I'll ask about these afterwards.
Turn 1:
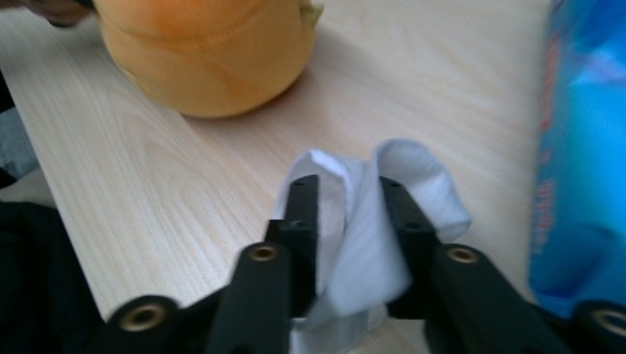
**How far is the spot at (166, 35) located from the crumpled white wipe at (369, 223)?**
approx. 124mm

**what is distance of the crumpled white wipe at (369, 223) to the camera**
approx. 79mm

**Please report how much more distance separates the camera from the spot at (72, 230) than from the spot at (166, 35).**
approx. 55mm

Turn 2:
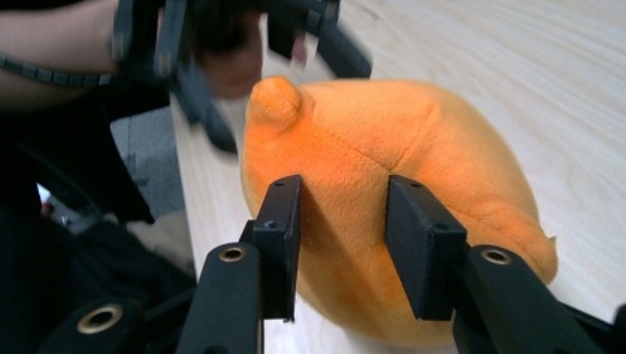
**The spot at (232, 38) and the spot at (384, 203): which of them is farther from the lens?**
the spot at (232, 38)

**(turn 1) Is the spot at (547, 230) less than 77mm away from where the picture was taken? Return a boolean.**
false

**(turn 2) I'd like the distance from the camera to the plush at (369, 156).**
approx. 99mm

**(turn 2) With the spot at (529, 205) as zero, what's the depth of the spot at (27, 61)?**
approx. 162mm

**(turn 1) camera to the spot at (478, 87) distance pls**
approx. 187mm

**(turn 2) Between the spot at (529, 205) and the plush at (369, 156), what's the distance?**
approx. 53mm

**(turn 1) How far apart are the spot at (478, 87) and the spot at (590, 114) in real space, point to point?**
approx. 82mm

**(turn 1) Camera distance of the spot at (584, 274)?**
approx. 101mm

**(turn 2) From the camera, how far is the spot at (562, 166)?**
approx. 208mm

